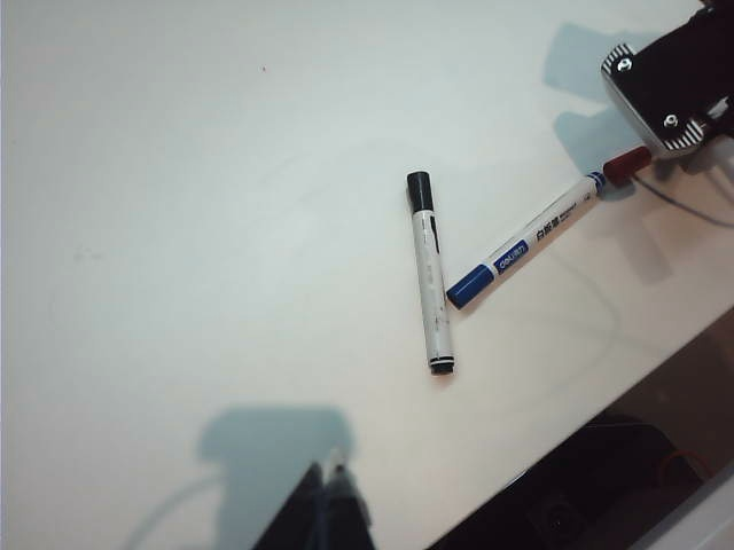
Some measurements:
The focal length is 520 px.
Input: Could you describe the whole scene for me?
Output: A white tabletop holds a couple of whiteboard markers, one with a black cap and another with blue ends and printed writing. Black mechanical parts reach in from the upper right and the bottom edge, casting bluish shadows on the surface. Beyond the table's edge at the lower right, it's dark, with some indistinct objects.
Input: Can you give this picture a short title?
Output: Markers on a White Table
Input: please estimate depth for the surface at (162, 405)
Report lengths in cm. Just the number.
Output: 33.2
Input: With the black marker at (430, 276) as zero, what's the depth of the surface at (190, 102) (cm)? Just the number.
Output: 5.7
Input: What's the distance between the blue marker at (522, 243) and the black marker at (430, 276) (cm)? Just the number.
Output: 6.8
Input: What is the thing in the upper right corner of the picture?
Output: It's a black and silver mechanical device with visible screws, probably part of a robot or gripper.
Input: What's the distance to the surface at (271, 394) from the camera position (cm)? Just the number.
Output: 33.4
